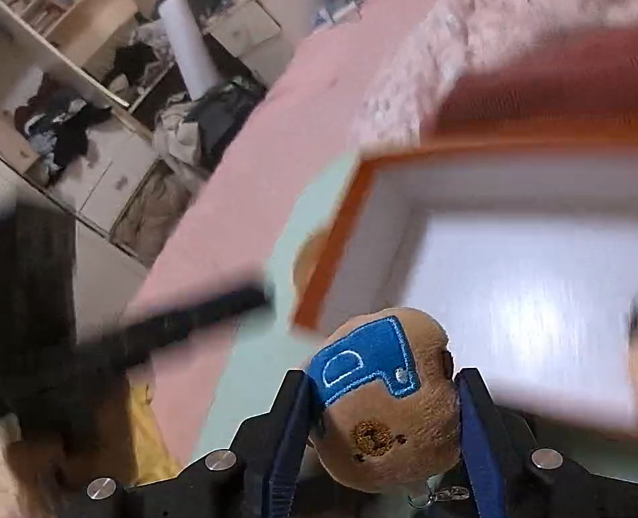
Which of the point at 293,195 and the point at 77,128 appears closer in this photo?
the point at 293,195

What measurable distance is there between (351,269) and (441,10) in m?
0.748

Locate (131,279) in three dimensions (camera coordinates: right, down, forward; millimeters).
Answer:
(-957, 96, 1940)

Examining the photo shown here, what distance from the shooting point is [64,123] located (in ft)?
5.472

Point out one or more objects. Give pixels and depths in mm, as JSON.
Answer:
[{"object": "plush toy", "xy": [388, 409], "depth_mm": 104}]

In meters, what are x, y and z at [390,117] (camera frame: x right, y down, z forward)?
(0.118, -0.248, 0.684)

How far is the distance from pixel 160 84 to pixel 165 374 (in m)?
1.589

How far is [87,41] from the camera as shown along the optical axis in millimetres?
1806

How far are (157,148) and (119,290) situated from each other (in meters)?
0.718

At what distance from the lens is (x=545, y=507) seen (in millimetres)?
56

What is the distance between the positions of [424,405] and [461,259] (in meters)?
0.170

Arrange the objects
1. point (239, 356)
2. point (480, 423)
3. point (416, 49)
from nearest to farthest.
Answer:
point (480, 423)
point (239, 356)
point (416, 49)

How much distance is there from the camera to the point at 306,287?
0.814 feet

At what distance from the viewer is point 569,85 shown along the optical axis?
0.233 meters

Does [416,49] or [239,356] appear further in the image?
[416,49]

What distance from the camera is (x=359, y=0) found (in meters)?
1.237

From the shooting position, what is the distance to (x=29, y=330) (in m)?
0.151

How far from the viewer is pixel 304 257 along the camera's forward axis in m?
0.386
